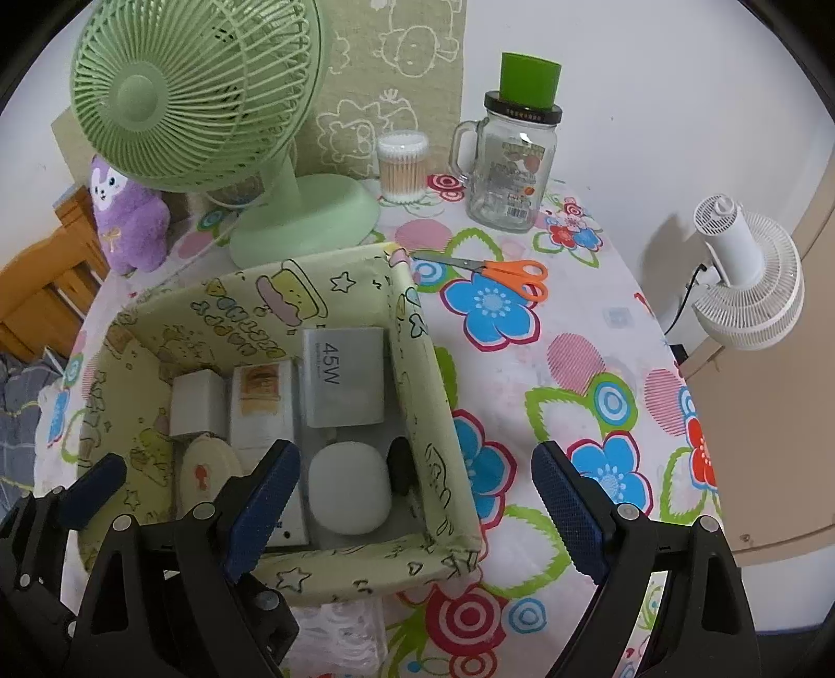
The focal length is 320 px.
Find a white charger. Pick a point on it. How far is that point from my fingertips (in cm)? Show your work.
Where the fingertips would meet: pixel (417, 445), depth ≈ 12.9 cm
White charger: pixel (343, 361), depth ≈ 17.2 cm
Ahead = object depth − fingertip depth = 17.2 − 12.9 = 4.3 cm
Right of the fingertips ≈ -4.0 cm
Down from the fingertips ≈ -3.4 cm
Total distance = √(ahead² + right² + down²) = √(4.3² + (-4.0)² + (-3.4)²) = 6.8 cm
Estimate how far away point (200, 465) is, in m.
0.16
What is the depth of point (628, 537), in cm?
5.6
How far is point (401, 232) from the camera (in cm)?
30.9
